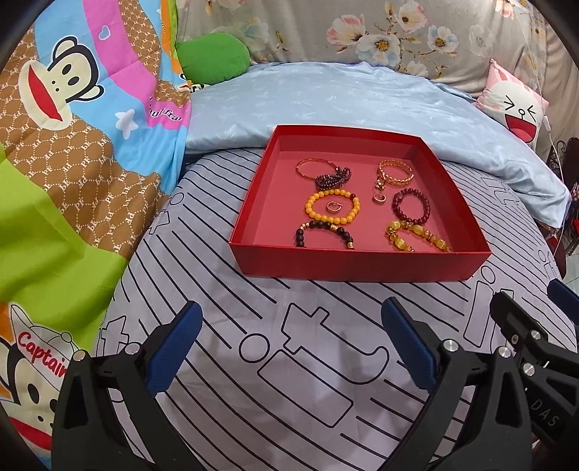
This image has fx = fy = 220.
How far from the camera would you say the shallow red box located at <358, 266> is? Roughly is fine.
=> Approximately 176 mm.
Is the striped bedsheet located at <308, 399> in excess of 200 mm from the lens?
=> No.
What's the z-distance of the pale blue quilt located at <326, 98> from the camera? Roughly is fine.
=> Approximately 458 mm.
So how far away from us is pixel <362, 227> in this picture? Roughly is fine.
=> Approximately 239 mm.
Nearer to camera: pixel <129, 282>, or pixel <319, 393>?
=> Pixel <319, 393>.
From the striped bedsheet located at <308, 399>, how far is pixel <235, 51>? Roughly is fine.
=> Approximately 1100 mm.
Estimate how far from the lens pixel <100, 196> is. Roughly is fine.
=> Approximately 236 mm.
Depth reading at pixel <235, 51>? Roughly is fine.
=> Approximately 697 mm.
